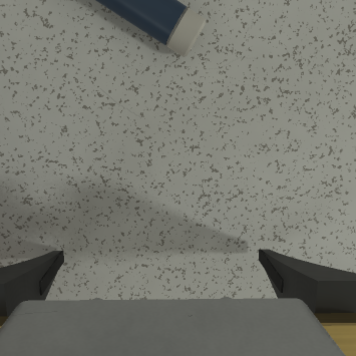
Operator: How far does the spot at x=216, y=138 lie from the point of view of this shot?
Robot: around 15.9 centimeters
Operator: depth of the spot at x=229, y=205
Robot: around 16.4 centimeters
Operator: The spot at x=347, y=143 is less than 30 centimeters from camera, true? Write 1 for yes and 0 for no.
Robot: 1
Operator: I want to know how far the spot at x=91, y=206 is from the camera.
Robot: around 15.8 centimeters
